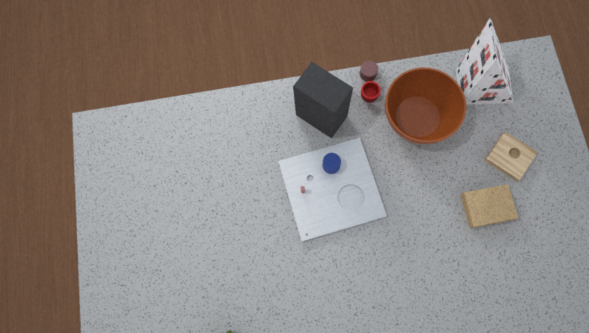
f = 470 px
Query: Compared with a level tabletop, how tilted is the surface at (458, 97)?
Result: About 79 deg.
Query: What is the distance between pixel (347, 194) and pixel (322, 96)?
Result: About 18 cm.
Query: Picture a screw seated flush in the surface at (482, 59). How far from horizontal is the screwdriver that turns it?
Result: About 0 deg.
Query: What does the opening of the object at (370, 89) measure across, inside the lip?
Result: About 3 cm.
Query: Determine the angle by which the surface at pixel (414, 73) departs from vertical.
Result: About 10 deg.
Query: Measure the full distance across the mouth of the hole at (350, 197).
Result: About 4 cm.
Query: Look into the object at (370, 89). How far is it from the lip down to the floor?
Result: About 2 cm.
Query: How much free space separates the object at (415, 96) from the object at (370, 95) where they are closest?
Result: About 2 cm.
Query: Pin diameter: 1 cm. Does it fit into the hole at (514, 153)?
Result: Yes.
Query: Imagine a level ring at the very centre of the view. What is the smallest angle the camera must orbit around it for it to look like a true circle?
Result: About 14 deg.
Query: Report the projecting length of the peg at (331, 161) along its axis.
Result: About 3 cm.
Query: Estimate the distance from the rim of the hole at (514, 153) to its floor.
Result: About 1 cm.
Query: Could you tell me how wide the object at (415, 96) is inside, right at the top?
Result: About 12 cm.
